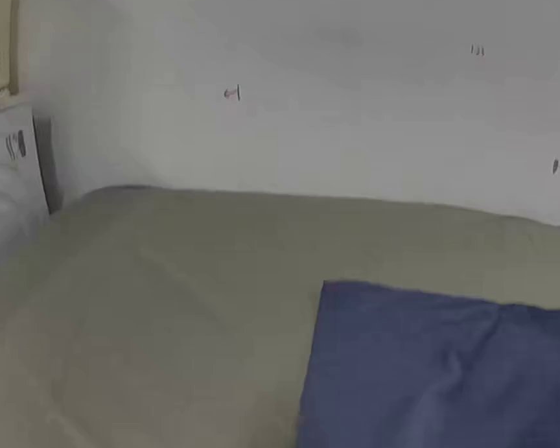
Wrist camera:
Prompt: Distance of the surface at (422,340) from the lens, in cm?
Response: around 41.4 cm

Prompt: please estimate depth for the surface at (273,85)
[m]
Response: around 0.985 m

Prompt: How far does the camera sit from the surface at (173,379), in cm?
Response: around 36.7 cm

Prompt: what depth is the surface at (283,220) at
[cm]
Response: around 80.3 cm

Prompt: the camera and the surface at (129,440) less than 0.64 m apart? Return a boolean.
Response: true

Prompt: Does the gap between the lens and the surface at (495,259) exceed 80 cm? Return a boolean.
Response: false

